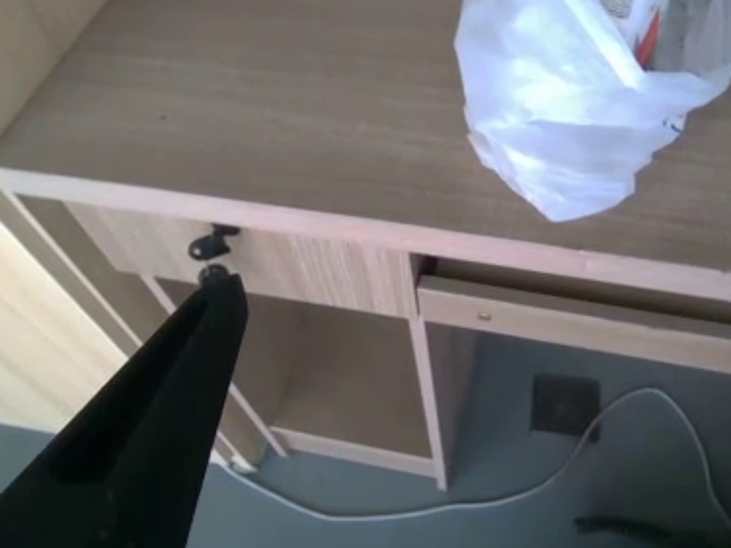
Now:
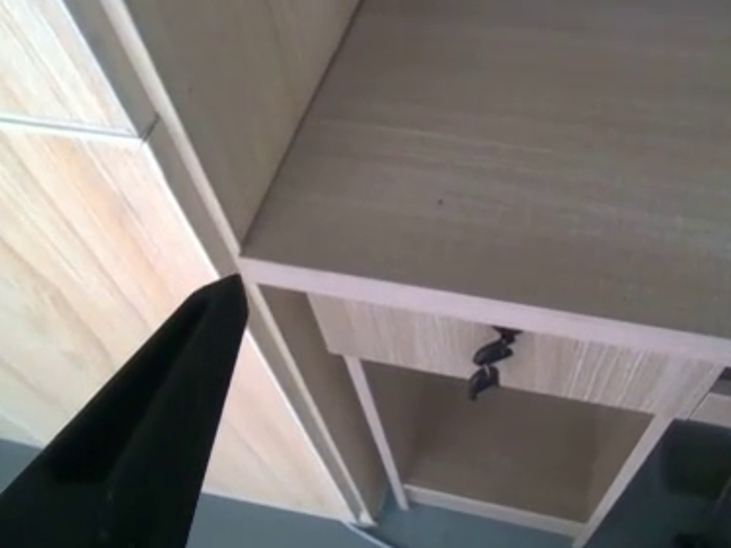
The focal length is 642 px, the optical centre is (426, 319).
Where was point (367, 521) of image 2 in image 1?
[244, 466]
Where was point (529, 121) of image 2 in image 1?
[254, 49]
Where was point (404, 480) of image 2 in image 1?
[268, 422]
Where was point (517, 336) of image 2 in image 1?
[238, 234]
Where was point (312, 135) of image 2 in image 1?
[64, 64]
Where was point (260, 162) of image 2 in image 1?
[1, 83]
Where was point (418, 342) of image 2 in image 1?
[170, 249]
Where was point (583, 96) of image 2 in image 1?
[310, 28]
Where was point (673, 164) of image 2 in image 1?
[371, 81]
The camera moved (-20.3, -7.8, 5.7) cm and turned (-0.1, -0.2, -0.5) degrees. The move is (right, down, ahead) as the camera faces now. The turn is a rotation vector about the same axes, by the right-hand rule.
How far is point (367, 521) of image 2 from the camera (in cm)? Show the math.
Match in image 1: (244, 466)
Lens distortion: small
Corrected for the turn = (244, 466) rotated by (0.1, 0.2, 0.5) degrees = (245, 463)
Disparity in x = 245 − 367 = -122 px
Pixels from centre = 245 − 426 = -181 px
Depth = (focal length × move right − pixels from centre × move ahead) ÷ disparity = (642 × (-20.3) − (-181) × 5.7) ÷ (-122) = (-13032.6 − (-1031.7)) ÷ (-122) = -12000.9 ÷ (-122) = 98.4 cm
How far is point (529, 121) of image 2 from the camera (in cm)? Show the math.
Match in image 1: (254, 49)
Lens distortion: small
Corrected for the turn = (254, 49) rotated by (0.1, 0.2, 0.5) degrees = (259, 46)
Disparity in x = 259 − 529 = -270 px
Pixels from centre = 259 − 426 = -167 px
Depth = (focal length × move right − pixels from centre × move ahead) ÷ disparity = (642 × (-20.3) − (-167) × 5.7) ÷ (-270) = (-13032.6 − (-951.9)) ÷ (-270) = -12080.7 ÷ (-270) = 44.7 cm
